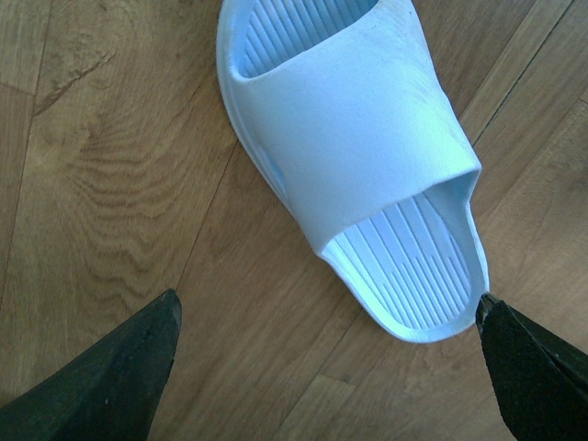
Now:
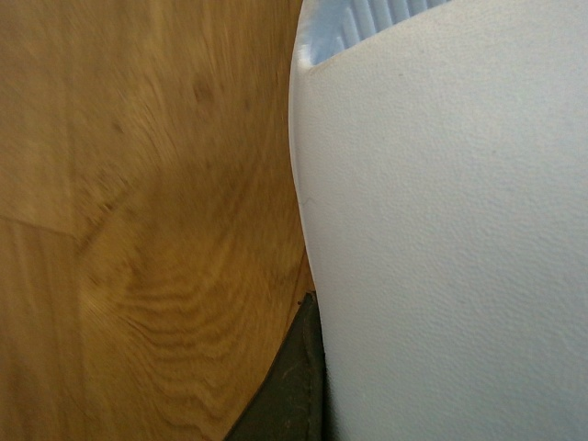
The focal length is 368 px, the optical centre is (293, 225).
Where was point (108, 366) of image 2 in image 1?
[44, 222]
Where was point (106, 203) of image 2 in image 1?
[75, 70]
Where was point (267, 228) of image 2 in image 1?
[215, 113]
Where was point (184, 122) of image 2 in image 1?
[164, 17]
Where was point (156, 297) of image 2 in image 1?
[108, 160]
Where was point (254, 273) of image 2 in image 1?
[199, 147]
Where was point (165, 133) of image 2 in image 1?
[146, 22]
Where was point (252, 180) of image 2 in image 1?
[210, 74]
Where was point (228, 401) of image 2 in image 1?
[156, 255]
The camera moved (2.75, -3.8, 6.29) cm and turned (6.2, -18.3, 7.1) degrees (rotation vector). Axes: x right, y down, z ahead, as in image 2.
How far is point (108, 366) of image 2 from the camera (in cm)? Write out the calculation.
In image 1: (44, 222)
Lens distortion: small
Corrected for the turn = (44, 222) rotated by (-6.2, 18.3, -7.1) degrees = (191, 280)
Shift in y = 280 - 366 = -86 px
Pixels from centre = 280 - 225 = 55 px
Depth = (focal length * move down - pixels from centre * move ahead) / shift = (368 * (-3.8) - 55 * 6.29) / (-86) = (-1398.4 - 345.95) / (-86) = -1744.35 / (-86) = 20.3 cm
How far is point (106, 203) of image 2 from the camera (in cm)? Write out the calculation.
In image 1: (75, 70)
Lens distortion: small
Corrected for the turn = (75, 70) rotated by (-6.2, 18.3, -7.1) degrees = (205, 148)
Shift in x = 205 - 106 = 99 px
Pixels from centre = 205 - 293 = -88 px
Depth = (focal length * move right - pixels from centre * move ahead) / shift = (368 * 2.75 - (-88) * 6.29) / 99 = (1012 - (-553.52)) / 99 = 1565.52 / 99 = 15.8 cm
